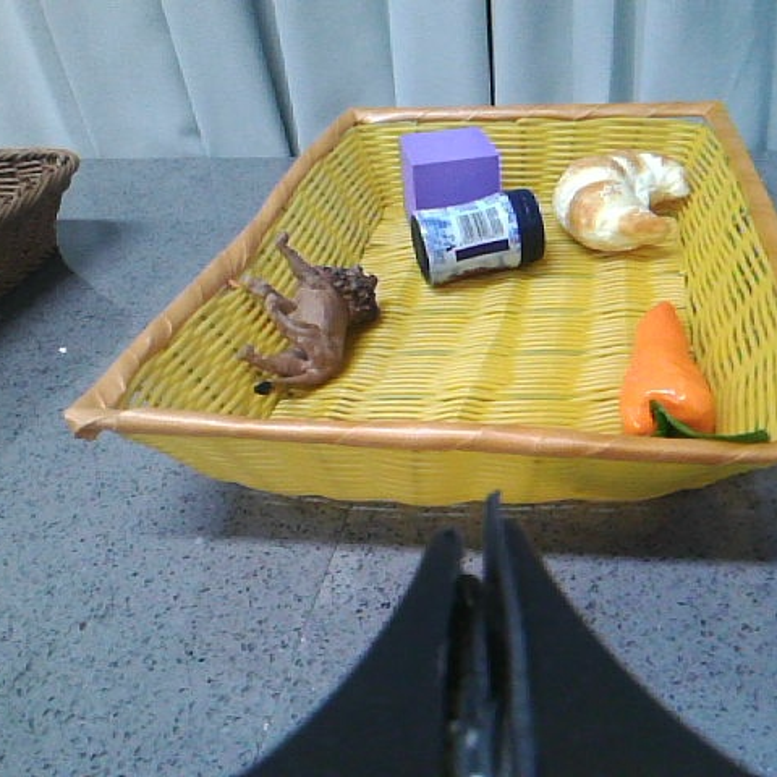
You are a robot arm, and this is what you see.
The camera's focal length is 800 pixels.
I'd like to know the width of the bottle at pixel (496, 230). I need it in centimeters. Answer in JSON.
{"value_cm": 4.4}
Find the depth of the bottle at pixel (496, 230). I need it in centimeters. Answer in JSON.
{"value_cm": 49.0}
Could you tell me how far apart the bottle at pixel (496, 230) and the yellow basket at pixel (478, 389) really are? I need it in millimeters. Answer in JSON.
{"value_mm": 124}
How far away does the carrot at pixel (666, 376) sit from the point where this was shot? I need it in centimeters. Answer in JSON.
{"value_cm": 34.5}
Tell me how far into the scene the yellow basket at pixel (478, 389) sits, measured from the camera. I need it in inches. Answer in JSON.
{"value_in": 16.2}
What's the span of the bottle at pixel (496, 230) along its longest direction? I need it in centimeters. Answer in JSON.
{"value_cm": 8.2}
